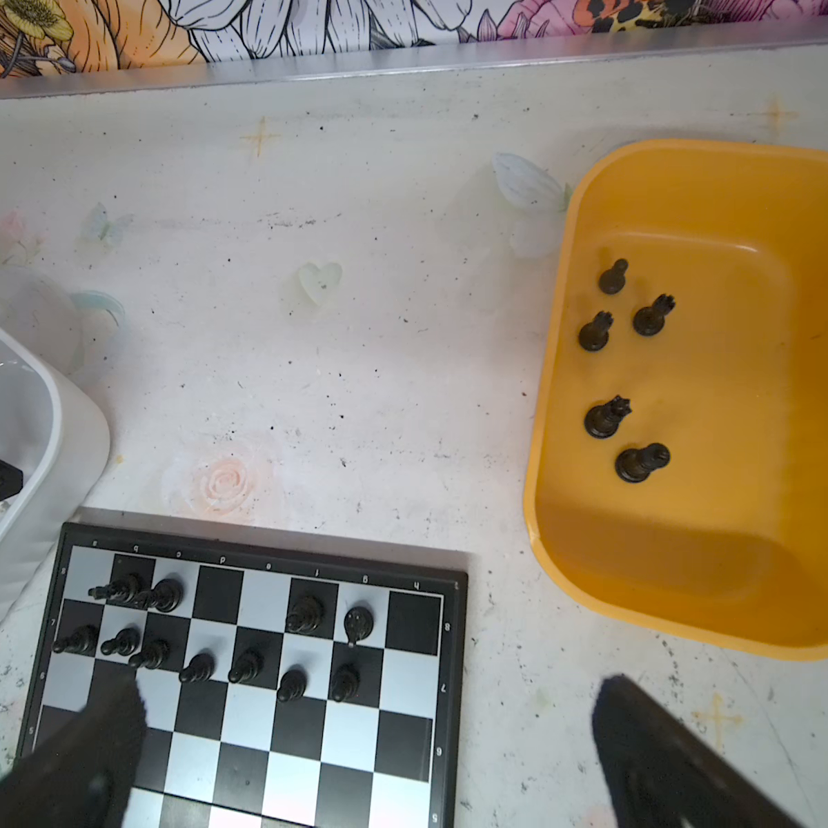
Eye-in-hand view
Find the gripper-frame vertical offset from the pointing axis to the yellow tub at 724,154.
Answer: 103mm up
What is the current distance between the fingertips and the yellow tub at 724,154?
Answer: 322mm
